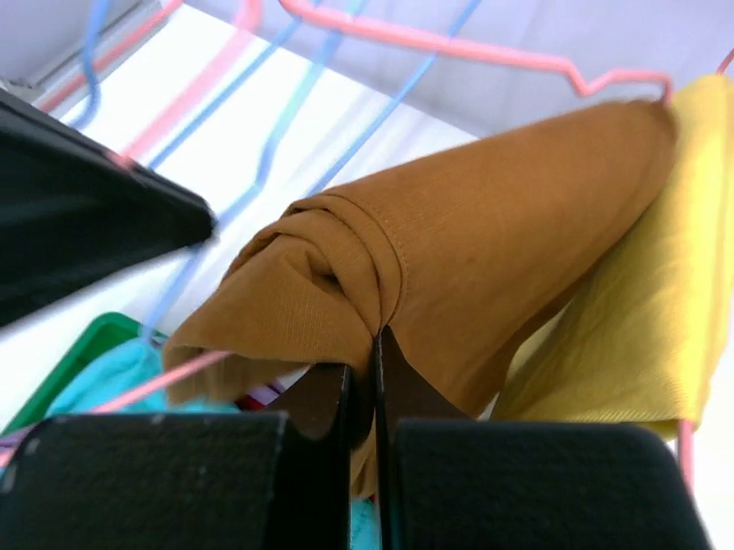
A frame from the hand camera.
The camera sees point (705, 416) at a depth of 48.3 centimeters.
Of point (557, 49) and point (180, 91), the one sitting further away is point (180, 91).
Relative to the camera, point (571, 146) sits at a depth of 20.3 centimeters.
Point (467, 164) lies at roughly 17.4 centimeters from the camera.
Of point (240, 527) and point (239, 194), the one nearer the lens is point (240, 527).
As the crow flies, point (571, 146) to point (557, 49) is 39.3 centimeters.
The distance of point (180, 91) from point (239, 194) is about 21.4 centimeters.
Between point (240, 527) and point (467, 164), the distance is 16.3 centimeters.
